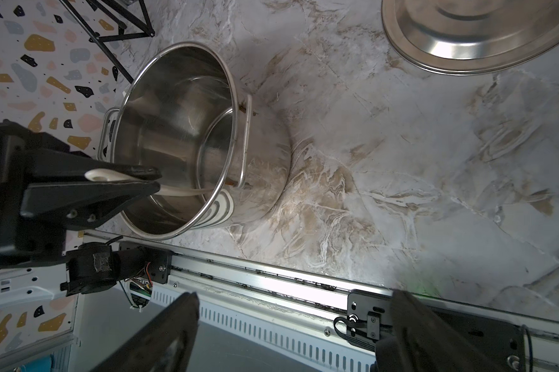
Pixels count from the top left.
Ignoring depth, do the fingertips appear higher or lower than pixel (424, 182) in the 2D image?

lower

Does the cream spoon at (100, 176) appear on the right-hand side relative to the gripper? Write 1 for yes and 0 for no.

0

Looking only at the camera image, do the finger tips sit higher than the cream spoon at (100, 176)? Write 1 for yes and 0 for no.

0

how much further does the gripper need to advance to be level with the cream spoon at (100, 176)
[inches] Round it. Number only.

4

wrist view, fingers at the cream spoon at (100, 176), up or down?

up

